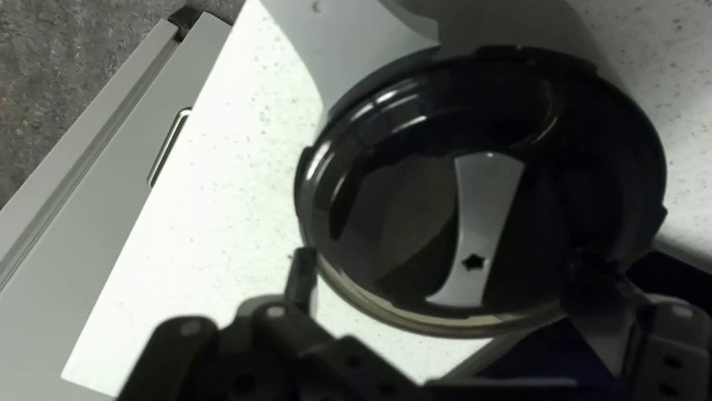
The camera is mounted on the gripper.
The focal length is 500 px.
Would you say the dark lid seen at column 399, row 227 sits under 20 cm away from the camera? Yes or no?

Yes

Would you say the spot at pixel column 623, row 96 sits under 23 cm away from the camera? Yes or no?

Yes

Would you say the spot at pixel column 485, row 122 sits under 30 cm away from the camera? Yes or no?

Yes

Would you say the spot at pixel column 600, row 298 sits under 30 cm away from the camera? Yes or no?

Yes

